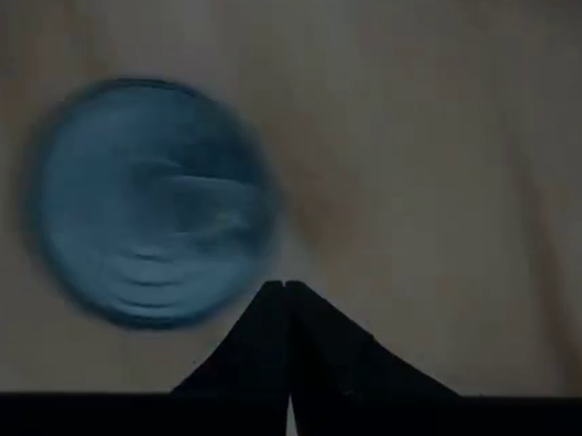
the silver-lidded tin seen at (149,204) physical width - 8cm.
